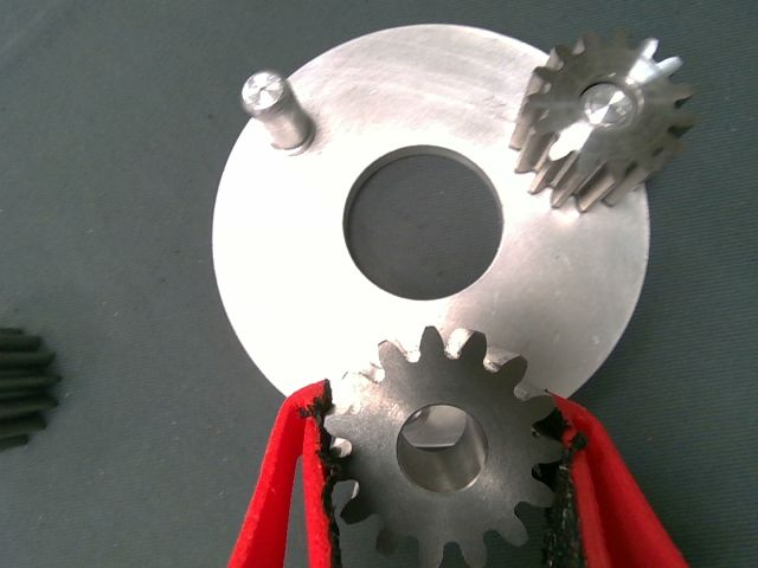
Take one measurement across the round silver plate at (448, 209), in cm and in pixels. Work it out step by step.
Real size ~ 13.0 cm
Edges: (216, 208), (647, 210)
Size in pixels = sqrt((647 - 216)**2 + (210 - 208)**2) = 431 px
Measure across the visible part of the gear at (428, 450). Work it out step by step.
Real size ~ 3.2 cm
Edges: (345, 467), (536, 430)
Size in pixels = sqrt((536 - 345)**2 + (467 - 430)**2) = 195 px
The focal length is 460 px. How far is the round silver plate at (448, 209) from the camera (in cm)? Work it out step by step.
Distance from the camera = focal length * real size / size in pixels = 460 * 13.0 / 431 = 13.9 cm
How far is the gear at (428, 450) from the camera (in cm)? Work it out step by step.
Distance from the camera = focal length * real size / size in pixels = 460 * 3.2 / 195 = 7.5 cm
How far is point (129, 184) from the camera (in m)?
0.158
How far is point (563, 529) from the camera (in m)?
0.070
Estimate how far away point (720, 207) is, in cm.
14.0
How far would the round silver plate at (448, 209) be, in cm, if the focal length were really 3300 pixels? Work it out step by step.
Distance from the camera = focal length * real size / size in pixels = 3300 * 13.0 / 431 = 99.5 cm
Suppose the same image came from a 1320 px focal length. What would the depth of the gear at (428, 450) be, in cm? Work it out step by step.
Distance from the camera = focal length * real size / size in pixels = 1320 * 3.2 / 195 = 21.7 cm
